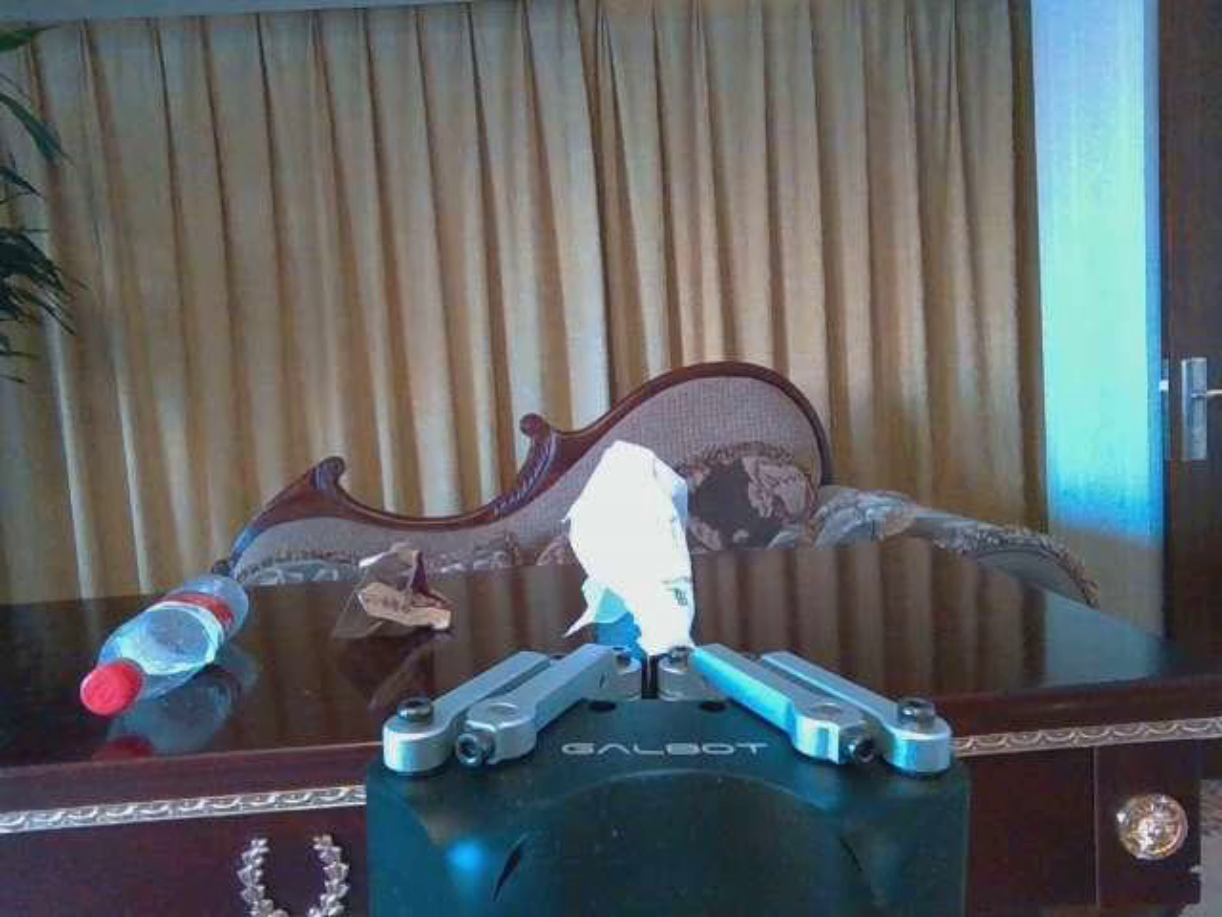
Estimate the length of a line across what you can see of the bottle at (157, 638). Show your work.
Real size ≈ 5.9 cm
Edges: (141, 614), (186, 680)
Size in pixels = √((186 - 141)² + (680 - 614)²) = 80 px
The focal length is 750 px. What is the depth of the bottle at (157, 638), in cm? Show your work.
Distance = focal length · real size / size in pixels = 750 · 5.9 / 80 = 55.3 cm
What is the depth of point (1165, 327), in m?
1.75
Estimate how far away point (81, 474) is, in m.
2.54
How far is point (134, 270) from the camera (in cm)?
250.7
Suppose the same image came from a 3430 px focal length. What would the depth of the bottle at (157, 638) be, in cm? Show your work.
Distance = focal length · real size / size in pixels = 3430 · 5.9 / 80 = 253.0 cm
